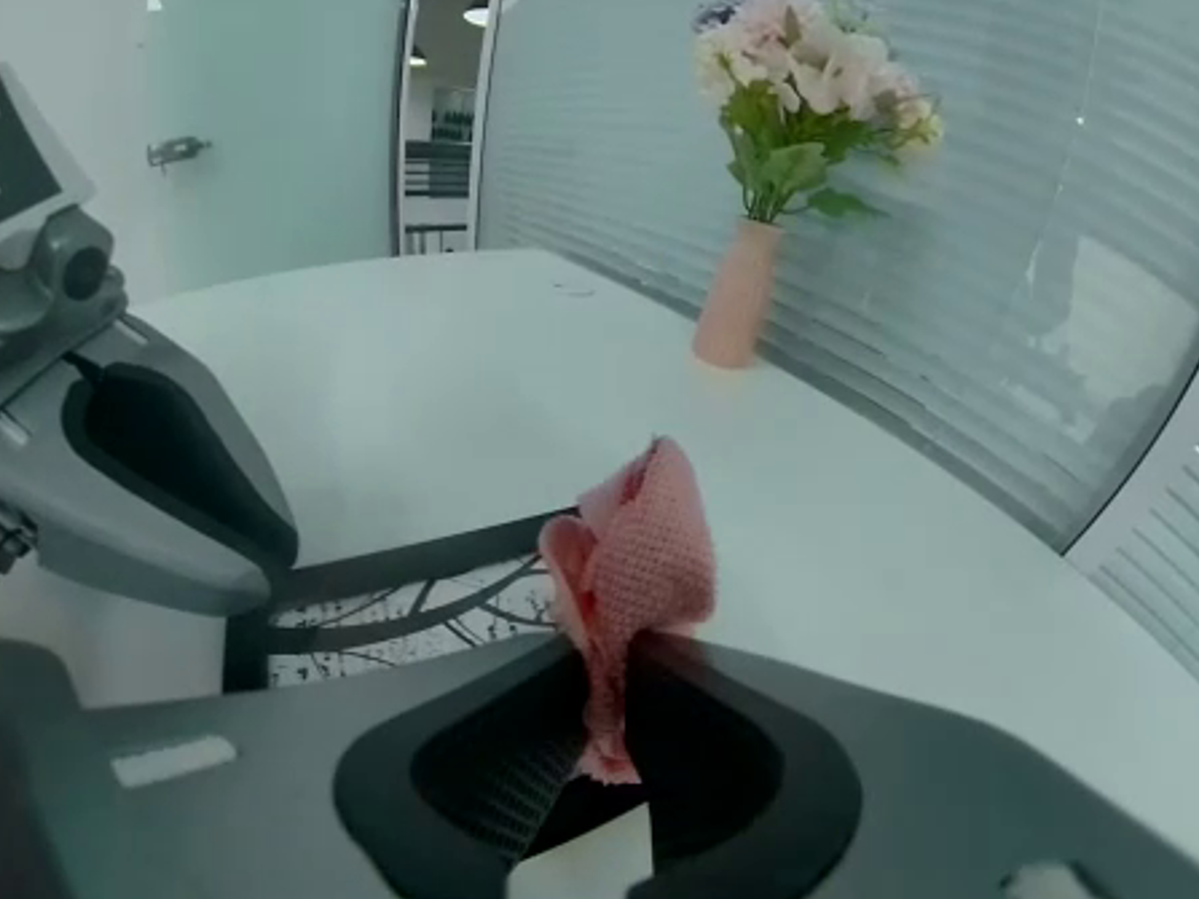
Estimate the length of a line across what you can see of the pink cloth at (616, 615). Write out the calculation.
Actual size ≈ 4.2 cm
Opposite edges: (561, 625), (712, 599)
Apparent size = √((712 - 561)² + (625 - 599)²) = 153 px
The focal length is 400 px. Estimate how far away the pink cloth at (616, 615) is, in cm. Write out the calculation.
Distance from the camera = focal length × actual size / apparent size = 400 × 4.2 / 153 = 11.0 cm
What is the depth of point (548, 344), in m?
0.334
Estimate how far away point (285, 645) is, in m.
0.106
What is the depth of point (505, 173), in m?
0.691
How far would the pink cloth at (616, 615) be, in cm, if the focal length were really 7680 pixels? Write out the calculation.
Distance from the camera = focal length × actual size / apparent size = 7680 × 4.2 / 153 = 210.8 cm
